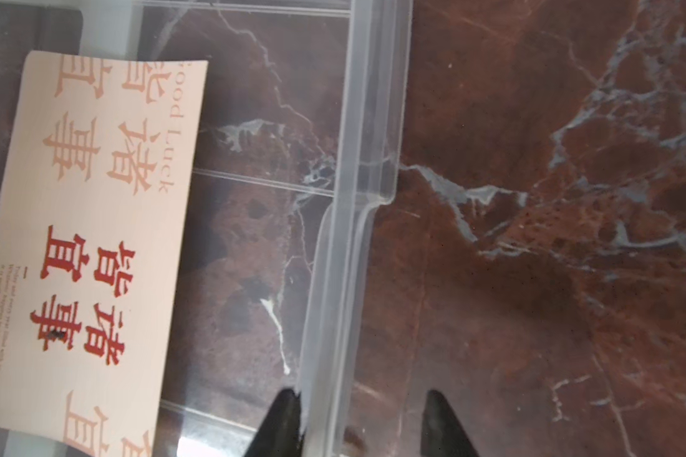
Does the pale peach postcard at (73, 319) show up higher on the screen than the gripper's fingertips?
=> yes
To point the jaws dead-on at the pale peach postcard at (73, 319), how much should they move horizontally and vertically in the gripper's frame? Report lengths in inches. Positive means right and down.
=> [-4.4, 1.4]
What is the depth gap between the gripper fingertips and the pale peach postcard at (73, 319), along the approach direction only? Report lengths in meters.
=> 0.060
